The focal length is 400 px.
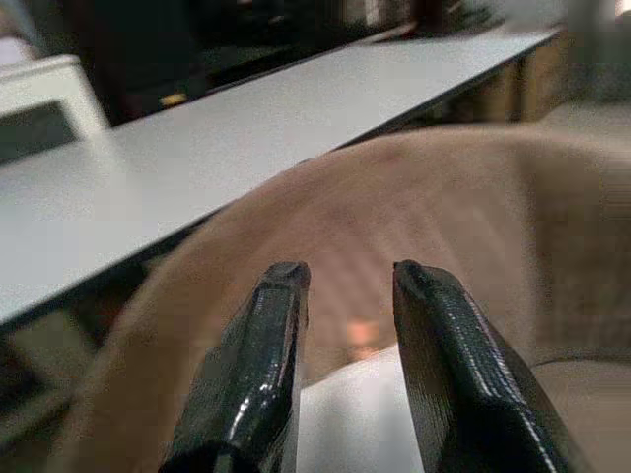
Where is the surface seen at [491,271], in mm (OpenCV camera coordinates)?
(206, 40, 478)

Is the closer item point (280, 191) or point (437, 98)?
point (280, 191)

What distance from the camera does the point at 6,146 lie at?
0.886 metres

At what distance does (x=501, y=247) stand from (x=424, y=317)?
448 millimetres

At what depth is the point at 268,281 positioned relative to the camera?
0.083 m

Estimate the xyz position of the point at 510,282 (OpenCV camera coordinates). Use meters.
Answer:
(0.229, 0.053, 0.481)

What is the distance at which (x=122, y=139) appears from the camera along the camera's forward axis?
89.4 cm

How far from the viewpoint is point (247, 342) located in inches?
2.53

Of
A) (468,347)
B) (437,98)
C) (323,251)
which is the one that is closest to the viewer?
(468,347)

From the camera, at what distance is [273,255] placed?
415mm

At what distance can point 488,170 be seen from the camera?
49.8 cm

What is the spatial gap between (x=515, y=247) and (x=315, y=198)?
246 mm

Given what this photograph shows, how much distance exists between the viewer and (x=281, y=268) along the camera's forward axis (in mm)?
93

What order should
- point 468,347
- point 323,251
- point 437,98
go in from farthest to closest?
point 437,98 > point 323,251 > point 468,347

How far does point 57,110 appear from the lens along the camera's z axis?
921mm

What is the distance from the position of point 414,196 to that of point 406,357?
0.405 meters

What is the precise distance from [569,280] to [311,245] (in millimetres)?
325

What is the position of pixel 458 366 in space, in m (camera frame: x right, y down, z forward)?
(0.021, 0.020, 0.061)

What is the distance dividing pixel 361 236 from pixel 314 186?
0.076 metres

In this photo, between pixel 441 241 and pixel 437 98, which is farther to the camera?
pixel 437 98

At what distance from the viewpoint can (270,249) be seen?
1.362ft

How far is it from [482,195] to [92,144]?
83.9cm

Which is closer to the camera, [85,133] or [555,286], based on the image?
[555,286]
